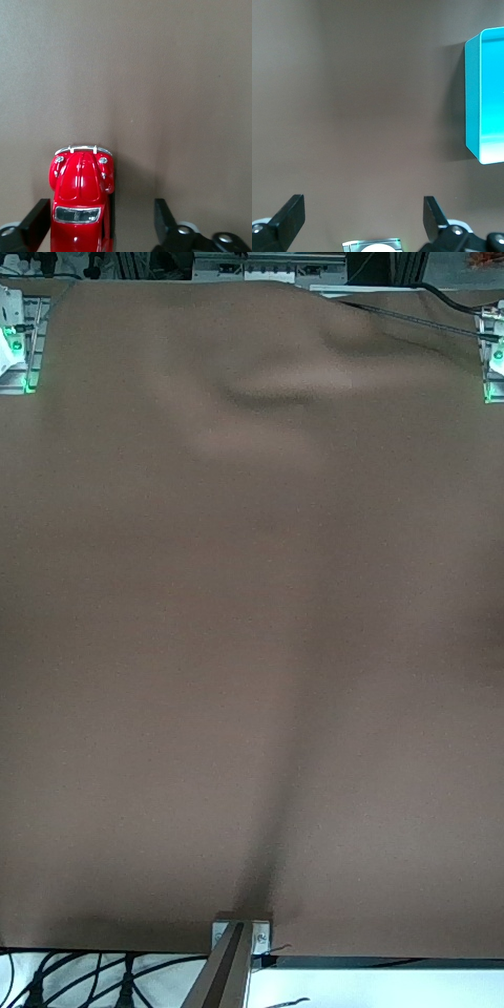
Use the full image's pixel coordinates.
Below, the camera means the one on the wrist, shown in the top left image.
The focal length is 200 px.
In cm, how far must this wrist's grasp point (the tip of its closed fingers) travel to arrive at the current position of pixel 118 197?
1.4

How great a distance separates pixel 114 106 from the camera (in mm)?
157

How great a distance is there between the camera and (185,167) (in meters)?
0.16

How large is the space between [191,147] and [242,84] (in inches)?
2.43

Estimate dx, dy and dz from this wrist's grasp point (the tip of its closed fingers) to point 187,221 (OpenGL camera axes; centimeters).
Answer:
(6.9, -1.4, -0.4)

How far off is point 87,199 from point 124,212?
48mm

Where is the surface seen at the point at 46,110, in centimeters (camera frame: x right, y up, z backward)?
(-6.2, 1.2, -15.5)

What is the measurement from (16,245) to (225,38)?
0.19 m

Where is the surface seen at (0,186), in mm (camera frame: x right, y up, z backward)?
(-101, -49, -157)

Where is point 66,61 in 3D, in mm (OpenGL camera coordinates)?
(-45, 49, -153)

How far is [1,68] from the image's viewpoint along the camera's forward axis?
150 mm

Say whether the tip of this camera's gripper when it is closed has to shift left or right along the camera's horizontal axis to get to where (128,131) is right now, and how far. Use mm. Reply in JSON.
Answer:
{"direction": "right", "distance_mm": 21}

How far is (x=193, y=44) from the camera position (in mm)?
156

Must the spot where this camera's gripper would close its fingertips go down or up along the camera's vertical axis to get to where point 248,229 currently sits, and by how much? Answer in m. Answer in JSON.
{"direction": "down", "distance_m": 0.020}

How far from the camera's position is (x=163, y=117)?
0.523 ft

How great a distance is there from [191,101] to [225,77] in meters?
0.03

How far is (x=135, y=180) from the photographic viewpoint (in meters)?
0.16

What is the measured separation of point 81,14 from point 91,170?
0.376 ft

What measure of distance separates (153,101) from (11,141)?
11.5 centimetres

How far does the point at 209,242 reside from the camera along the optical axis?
0.350 ft

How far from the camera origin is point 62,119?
0.16 m

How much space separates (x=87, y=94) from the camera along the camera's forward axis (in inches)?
6.12
